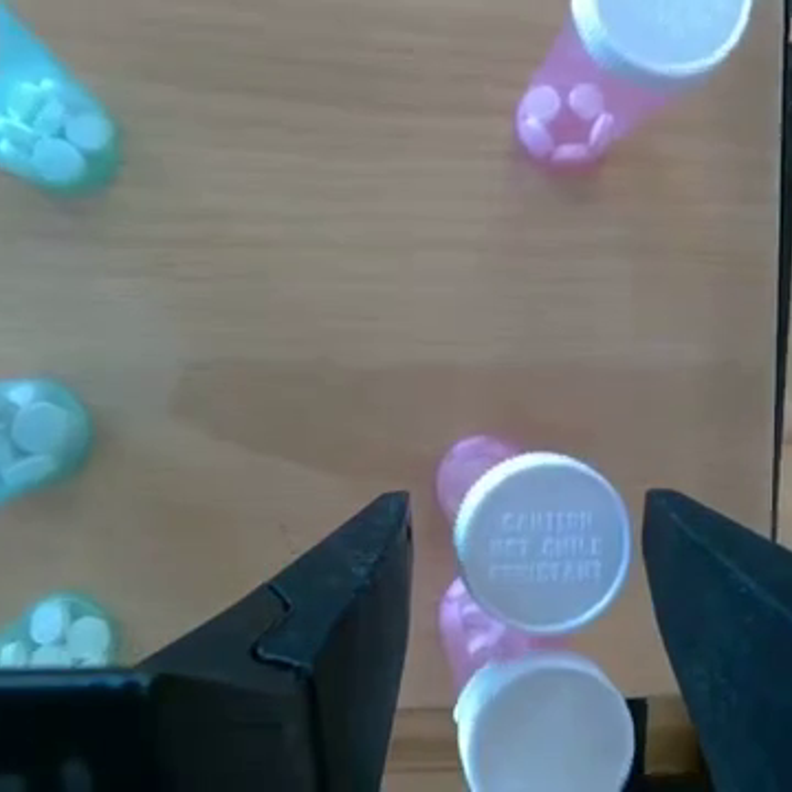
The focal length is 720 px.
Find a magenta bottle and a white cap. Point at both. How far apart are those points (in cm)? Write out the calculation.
Magenta bottle: pixel (636, 51), depth ≈ 10.4 cm
White cap: pixel (542, 540), depth ≈ 10.6 cm
Difference in the image plane ≈ 7.3 cm
Depth difference = 10.6 − 10.4 = 0.2 cm
Distance = √(difference in the image plane² + depth difference²) = √(7.3² + 0.2²) = 7.3 cm
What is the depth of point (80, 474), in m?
0.154
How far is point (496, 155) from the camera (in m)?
0.164
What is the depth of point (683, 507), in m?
0.098
